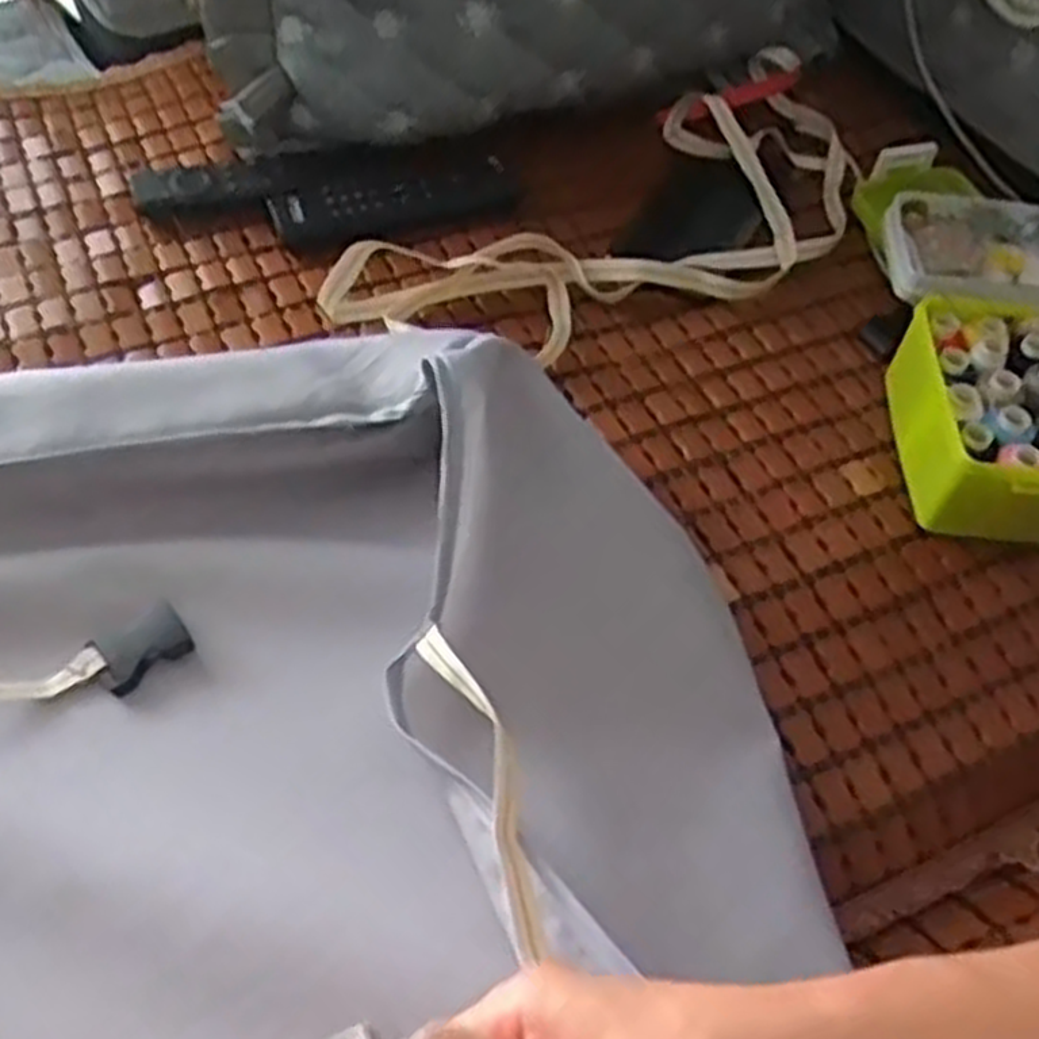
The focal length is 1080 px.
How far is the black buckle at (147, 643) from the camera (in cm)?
47.9
